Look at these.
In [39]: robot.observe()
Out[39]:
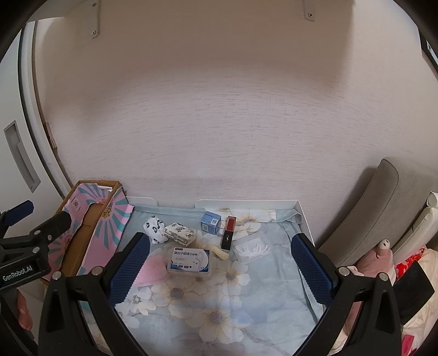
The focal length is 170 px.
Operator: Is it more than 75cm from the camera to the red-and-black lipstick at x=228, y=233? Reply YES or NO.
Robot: NO.
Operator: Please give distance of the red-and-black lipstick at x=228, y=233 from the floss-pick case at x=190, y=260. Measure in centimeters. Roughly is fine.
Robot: 10cm.
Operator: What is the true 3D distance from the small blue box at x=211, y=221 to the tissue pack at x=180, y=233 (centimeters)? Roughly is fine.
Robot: 7cm.
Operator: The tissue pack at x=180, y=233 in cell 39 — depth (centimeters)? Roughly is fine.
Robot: 35cm.
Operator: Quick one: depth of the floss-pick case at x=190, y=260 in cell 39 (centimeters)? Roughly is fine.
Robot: 30cm.
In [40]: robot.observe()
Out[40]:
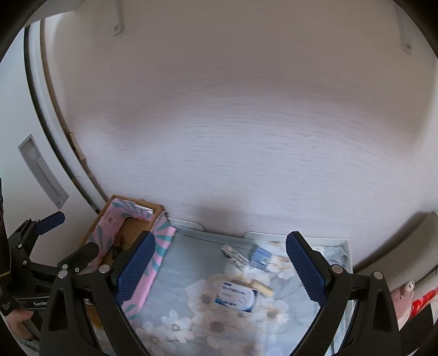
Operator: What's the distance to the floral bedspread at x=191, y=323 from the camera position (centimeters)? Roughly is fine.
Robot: 26cm.
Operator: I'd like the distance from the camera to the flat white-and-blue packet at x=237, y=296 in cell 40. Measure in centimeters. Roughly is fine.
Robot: 31cm.
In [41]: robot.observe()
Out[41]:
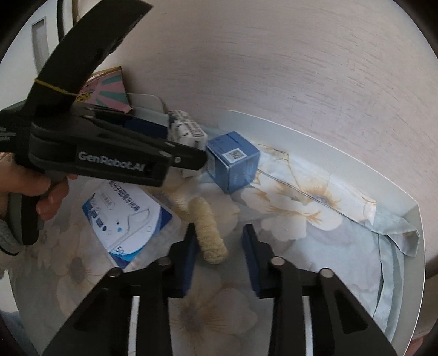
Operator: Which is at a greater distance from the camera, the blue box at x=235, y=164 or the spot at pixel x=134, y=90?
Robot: The spot at pixel x=134, y=90.
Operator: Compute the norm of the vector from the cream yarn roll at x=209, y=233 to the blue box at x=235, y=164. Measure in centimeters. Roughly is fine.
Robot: 6cm.
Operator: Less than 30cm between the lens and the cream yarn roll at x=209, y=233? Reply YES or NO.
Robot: YES.
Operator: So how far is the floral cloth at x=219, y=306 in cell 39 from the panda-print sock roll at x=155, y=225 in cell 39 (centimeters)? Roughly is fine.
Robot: 22cm.
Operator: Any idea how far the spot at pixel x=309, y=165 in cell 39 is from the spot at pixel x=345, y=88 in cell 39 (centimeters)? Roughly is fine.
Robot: 21cm.
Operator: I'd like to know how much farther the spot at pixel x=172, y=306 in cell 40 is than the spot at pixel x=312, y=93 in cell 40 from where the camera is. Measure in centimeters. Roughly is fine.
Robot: 11cm.
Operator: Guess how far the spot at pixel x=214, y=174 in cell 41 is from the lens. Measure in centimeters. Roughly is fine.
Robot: 17cm.
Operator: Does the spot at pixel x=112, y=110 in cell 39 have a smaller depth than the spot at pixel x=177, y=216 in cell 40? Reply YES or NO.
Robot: YES.
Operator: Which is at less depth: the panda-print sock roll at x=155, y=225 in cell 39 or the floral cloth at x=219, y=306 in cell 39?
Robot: The floral cloth.
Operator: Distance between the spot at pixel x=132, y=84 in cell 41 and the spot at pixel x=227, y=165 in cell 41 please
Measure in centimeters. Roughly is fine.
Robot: 27cm.
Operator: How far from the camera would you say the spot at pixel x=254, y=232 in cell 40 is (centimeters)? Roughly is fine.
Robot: 40cm.
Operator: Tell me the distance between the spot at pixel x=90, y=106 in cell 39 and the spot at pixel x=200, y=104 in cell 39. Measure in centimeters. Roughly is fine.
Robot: 26cm.
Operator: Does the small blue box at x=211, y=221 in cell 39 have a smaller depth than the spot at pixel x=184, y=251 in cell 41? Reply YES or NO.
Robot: NO.
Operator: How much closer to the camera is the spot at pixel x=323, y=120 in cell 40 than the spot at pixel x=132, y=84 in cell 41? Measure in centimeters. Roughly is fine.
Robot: 6cm.
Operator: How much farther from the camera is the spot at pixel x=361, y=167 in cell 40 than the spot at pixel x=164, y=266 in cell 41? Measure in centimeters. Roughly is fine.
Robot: 14cm.
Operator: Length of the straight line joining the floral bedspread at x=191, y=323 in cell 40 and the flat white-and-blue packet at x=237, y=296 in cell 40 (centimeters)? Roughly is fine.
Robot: 12cm.
